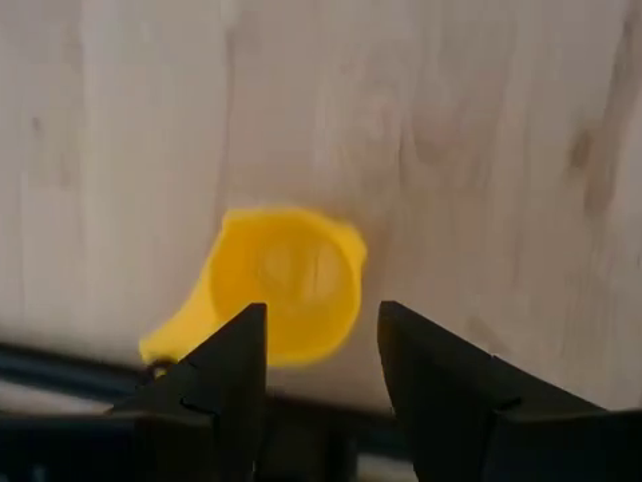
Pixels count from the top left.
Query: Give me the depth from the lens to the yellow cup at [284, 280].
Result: 233 mm
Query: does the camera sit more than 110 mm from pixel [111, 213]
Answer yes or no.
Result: yes
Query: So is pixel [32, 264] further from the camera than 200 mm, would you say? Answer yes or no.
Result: yes
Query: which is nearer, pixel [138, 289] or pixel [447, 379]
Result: pixel [447, 379]
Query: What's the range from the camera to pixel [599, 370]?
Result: 238 mm
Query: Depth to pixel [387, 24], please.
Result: 220 mm
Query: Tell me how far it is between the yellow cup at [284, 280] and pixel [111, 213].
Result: 116 mm
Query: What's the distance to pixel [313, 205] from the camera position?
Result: 240 mm
